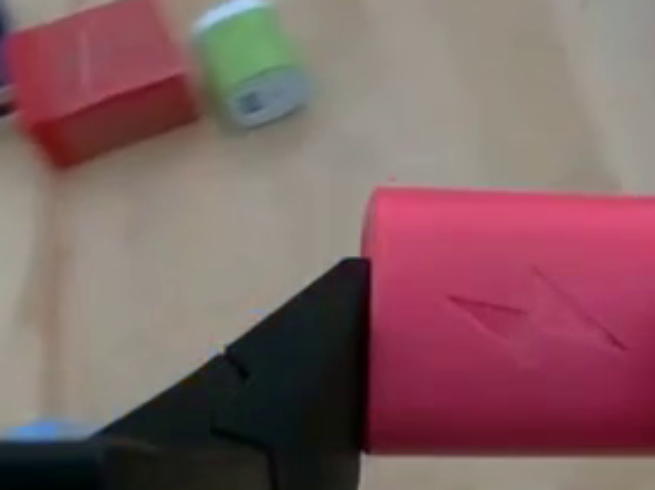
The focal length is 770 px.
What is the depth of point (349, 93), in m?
0.287
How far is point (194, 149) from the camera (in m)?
0.272
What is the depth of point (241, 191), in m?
0.264
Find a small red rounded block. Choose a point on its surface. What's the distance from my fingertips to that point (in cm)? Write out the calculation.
Where the fingertips would meet: at (512, 290), depth: about 10.9 cm
Small red rounded block: at (521, 316), depth: about 9.1 cm
Ahead = object depth - fingertip depth = 9.1 - 10.9 = -1.8 cm
Right of the fingertips: about -0.1 cm
Down from the fingertips: about 0.0 cm
Total distance = sqrt(ahead^2 + right^2 + down^2) = sqrt((-1.8)^2 + (-0.1)^2 + 0.0^2) = 1.8 cm
